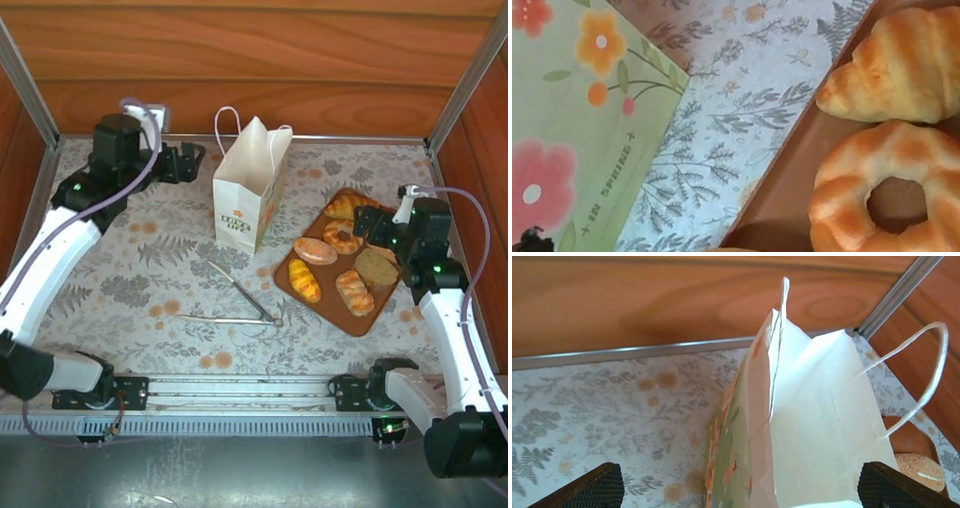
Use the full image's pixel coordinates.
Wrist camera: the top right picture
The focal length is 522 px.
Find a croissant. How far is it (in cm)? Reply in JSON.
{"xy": [935, 62], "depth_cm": 30.2}
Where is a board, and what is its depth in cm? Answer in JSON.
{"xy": [764, 231], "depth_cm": 33.9}
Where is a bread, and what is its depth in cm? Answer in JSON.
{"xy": [899, 208], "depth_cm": 31.2}
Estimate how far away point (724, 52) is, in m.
0.430
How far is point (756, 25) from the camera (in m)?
0.431
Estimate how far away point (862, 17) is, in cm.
37.8
